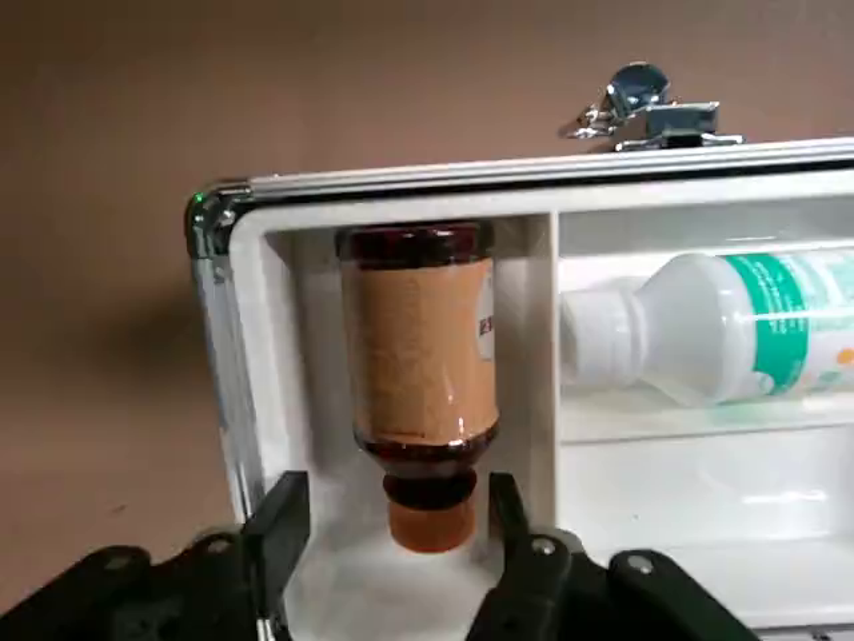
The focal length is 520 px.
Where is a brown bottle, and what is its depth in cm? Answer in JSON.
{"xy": [416, 281], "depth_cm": 13.1}
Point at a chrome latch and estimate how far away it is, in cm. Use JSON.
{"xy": [635, 114], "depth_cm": 13.2}
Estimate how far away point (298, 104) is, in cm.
23.5
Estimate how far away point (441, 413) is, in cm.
13.9
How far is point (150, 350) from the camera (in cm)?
25.9
